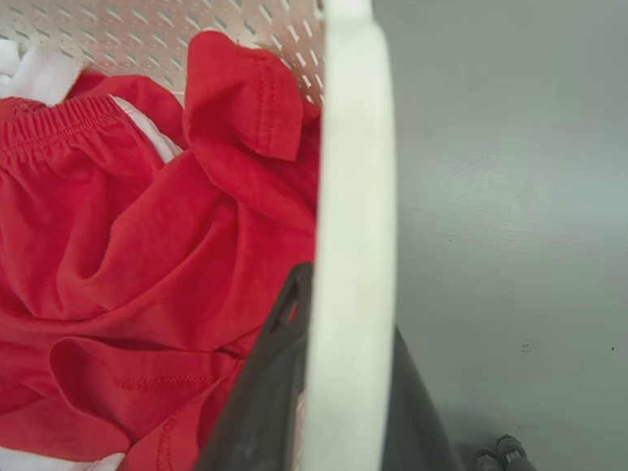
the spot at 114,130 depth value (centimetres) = 18
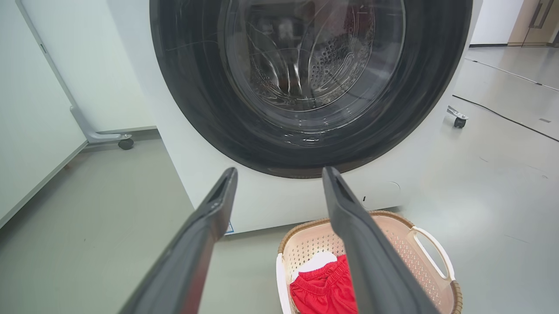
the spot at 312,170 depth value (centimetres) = 44
